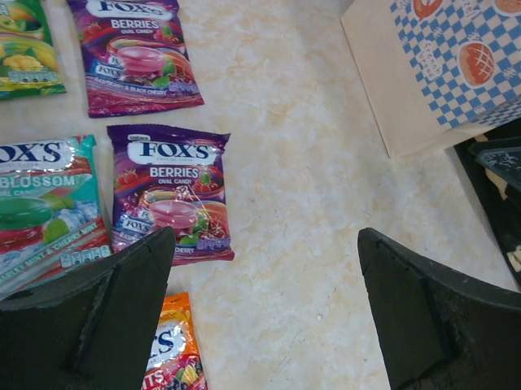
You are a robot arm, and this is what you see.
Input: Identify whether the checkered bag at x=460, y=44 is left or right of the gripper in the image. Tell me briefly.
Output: Right for the checkered bag.
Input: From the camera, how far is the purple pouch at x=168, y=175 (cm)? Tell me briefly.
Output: I'd say 34.8 centimetres.
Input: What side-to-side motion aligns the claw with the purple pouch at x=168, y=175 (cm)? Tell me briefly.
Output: Looks like 10.7 centimetres to the left.
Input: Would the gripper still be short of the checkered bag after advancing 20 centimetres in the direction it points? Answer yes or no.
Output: Yes.
